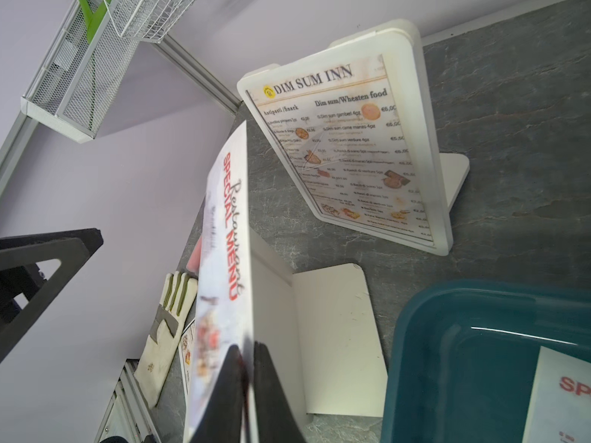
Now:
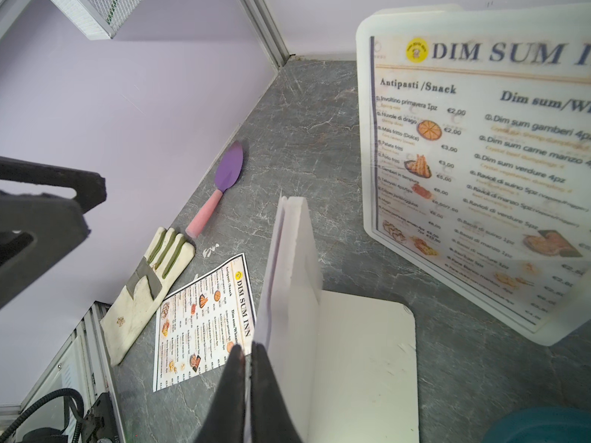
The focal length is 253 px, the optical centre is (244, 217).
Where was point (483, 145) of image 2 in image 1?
[327, 133]
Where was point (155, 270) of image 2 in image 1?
[170, 311]
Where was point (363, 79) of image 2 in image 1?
[255, 115]
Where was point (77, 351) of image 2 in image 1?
[119, 409]
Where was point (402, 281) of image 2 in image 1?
[350, 246]
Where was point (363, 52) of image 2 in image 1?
[247, 99]
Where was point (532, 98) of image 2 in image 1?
[327, 101]
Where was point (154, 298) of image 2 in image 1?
[173, 335]
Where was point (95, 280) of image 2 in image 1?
[123, 338]
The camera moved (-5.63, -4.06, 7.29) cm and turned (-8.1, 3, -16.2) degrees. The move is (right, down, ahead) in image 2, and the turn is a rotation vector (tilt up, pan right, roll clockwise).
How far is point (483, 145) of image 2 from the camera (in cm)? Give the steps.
Same point in image 1: (327, 133)
Lens distortion: small
Without the rotation = (327, 133) rotated by (8.1, -3, 16.2) degrees = (342, 120)
Parallax in x = 342 - 483 = -141 px
Pixels from centre = 342 - 244 = 98 px
Depth = (focal length * move right - pixels from centre * move ahead) / parallax = (253 * (-5.63) - 98 * 7.29) / (-141) = (-1424.39 - 714.42) / (-141) = -2138.81 / (-141) = 15.2 cm
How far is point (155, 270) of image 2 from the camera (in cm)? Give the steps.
Same point in image 1: (170, 311)
Lens distortion: small, but non-square pixels can throw off triangulation
Depth by eye ~ 51.6 cm
